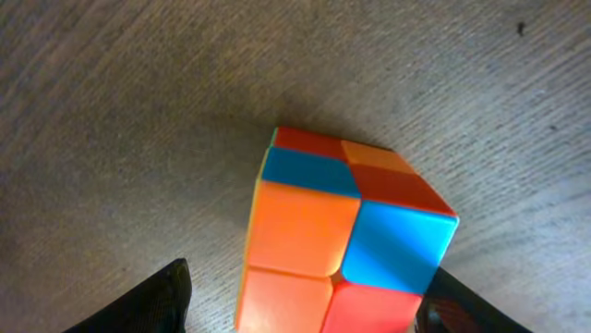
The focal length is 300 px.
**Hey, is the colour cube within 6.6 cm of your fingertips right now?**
yes

